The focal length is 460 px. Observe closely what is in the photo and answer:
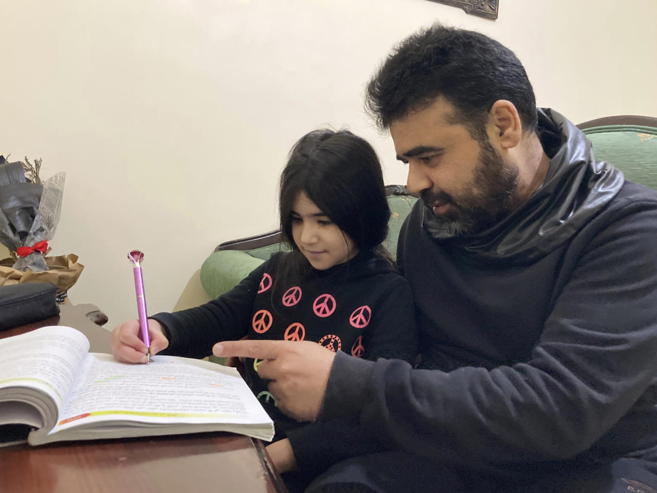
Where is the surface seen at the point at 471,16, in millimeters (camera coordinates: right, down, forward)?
(744, -1203, 2420)

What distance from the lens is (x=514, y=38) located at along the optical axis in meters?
2.58

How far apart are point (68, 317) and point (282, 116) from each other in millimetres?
1319

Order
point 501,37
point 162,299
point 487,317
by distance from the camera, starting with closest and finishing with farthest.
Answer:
point 487,317 → point 162,299 → point 501,37

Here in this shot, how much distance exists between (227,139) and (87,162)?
560 millimetres

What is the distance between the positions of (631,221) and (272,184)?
1.60 meters

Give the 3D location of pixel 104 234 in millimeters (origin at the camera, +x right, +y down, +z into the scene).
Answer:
(-875, -45, 1766)

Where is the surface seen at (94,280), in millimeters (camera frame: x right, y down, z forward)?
(-916, 131, 1769)

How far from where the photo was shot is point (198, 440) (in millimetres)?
473

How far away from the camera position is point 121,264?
5.94ft

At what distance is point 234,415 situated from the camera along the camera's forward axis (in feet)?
1.65

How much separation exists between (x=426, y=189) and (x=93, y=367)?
2.12 ft

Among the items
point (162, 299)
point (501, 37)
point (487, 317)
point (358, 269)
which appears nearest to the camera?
point (487, 317)

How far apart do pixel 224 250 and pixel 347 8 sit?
4.16 ft

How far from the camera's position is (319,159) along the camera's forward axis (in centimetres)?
96

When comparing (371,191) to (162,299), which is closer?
(371,191)

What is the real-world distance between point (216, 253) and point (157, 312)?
361 mm

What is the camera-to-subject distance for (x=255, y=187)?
2058mm

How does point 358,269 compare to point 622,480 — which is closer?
point 622,480

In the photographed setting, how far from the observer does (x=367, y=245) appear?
101cm

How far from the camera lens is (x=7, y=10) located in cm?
156

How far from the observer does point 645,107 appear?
9.96 ft
